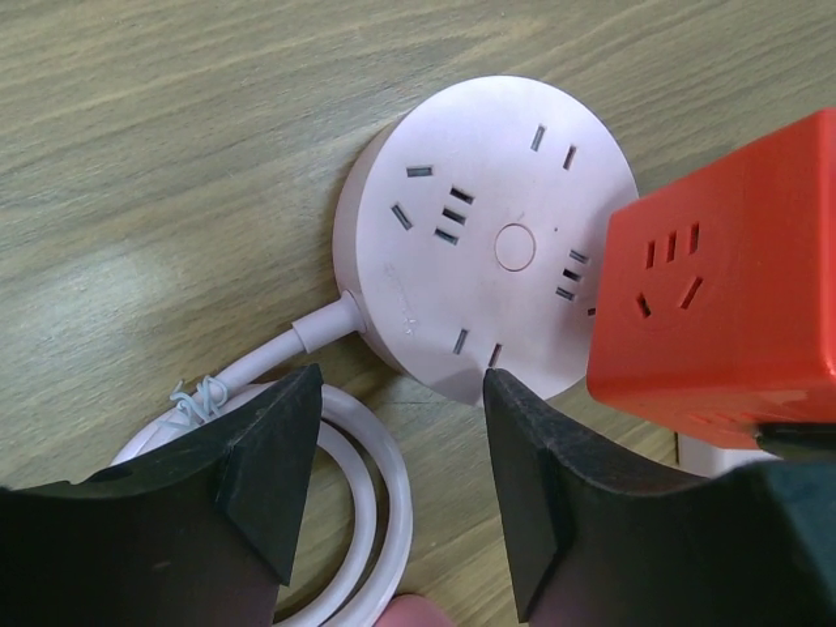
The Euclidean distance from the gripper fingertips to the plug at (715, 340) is 81 mm.
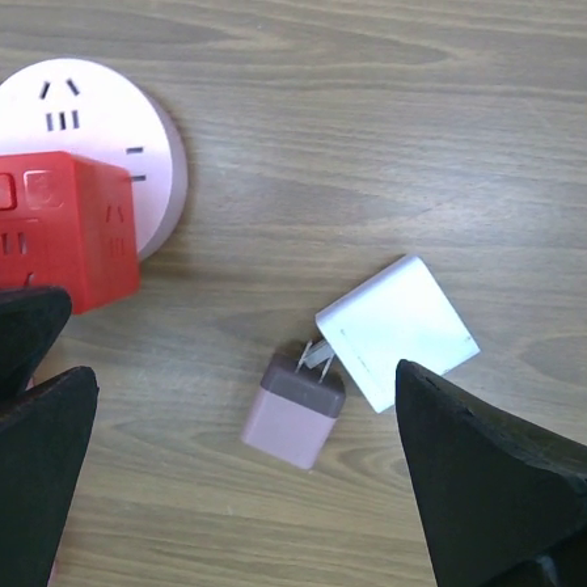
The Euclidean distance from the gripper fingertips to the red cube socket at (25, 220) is 102 mm.
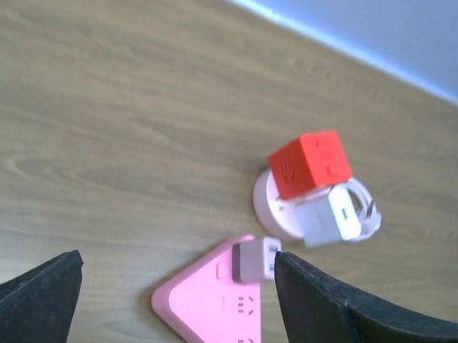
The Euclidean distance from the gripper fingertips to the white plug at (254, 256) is 198 mm.
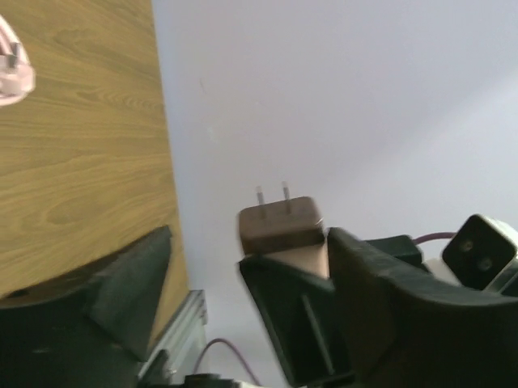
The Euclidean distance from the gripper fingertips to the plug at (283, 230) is 16 mm.
